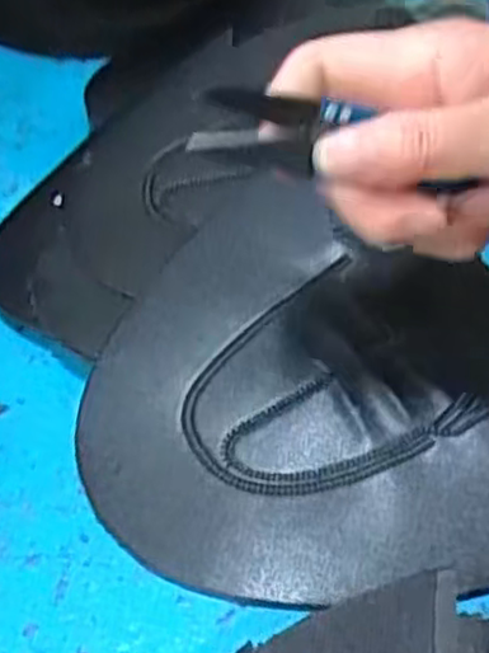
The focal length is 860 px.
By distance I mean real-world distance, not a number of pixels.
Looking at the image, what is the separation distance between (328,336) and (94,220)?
0.121 m

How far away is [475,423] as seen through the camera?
0.942 feet

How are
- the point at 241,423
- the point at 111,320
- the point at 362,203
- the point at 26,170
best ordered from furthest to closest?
the point at 26,170, the point at 111,320, the point at 241,423, the point at 362,203

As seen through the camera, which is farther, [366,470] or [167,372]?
[167,372]

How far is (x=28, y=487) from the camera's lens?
0.291 m

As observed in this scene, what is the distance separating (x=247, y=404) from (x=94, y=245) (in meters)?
0.107

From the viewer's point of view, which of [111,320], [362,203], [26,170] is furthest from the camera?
[26,170]

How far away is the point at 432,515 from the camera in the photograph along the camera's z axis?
269 millimetres

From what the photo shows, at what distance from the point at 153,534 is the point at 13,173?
23.2 centimetres

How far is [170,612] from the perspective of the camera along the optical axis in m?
0.254

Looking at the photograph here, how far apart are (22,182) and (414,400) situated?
236mm

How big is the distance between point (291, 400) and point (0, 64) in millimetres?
339

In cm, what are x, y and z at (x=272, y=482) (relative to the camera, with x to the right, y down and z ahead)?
(0.9, 5.1, 28.0)

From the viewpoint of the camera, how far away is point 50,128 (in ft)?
1.520

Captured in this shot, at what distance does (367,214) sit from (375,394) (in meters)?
0.069

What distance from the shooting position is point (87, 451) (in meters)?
0.295

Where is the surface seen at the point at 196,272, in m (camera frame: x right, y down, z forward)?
(-0.018, -0.020, 0.333)

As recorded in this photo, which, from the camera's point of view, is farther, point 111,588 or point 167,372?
point 167,372

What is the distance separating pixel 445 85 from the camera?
0.253m

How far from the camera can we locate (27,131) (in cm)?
46.8

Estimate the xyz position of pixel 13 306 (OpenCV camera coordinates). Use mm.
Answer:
(-90, -7, 351)

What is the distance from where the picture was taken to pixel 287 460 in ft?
0.932

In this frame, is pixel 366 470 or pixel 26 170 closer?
pixel 366 470
